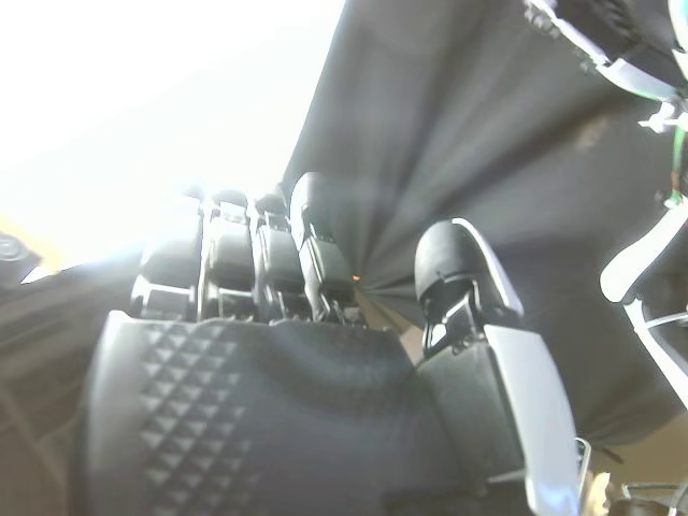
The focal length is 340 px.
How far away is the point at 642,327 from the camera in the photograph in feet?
1.60
